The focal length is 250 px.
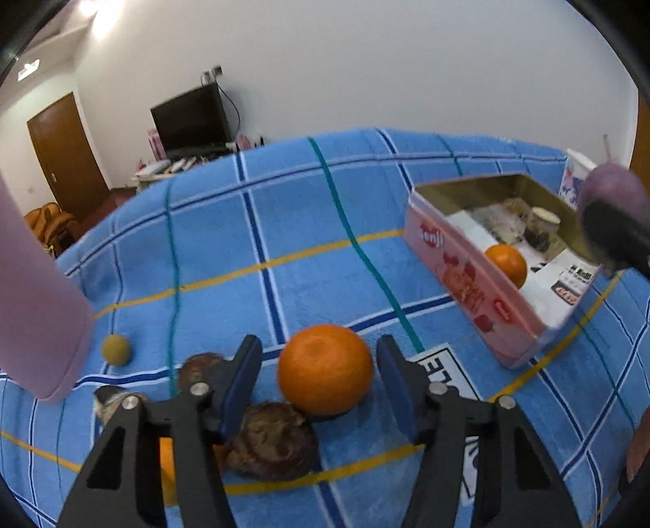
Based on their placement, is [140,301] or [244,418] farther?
[140,301]

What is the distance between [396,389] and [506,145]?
1.248 ft

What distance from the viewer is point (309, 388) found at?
10.1 cm

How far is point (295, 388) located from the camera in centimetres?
10.4

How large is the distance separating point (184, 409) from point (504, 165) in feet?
1.274

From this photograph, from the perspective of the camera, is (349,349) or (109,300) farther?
(109,300)

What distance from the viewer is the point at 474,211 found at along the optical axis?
22.2cm

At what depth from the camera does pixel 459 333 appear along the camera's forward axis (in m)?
0.140

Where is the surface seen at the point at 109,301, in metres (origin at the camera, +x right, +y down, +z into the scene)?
(-0.214, 0.024, 0.187)

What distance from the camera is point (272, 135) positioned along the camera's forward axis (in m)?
1.339

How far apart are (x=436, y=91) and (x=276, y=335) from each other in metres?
1.242

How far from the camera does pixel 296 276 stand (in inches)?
7.38

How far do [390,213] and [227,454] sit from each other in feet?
0.724

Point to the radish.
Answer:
[614,194]

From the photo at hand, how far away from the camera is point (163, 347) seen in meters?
0.149

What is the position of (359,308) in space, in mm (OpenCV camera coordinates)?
(27, 20, 161)

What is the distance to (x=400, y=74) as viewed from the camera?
2.672ft

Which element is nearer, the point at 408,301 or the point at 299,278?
the point at 408,301
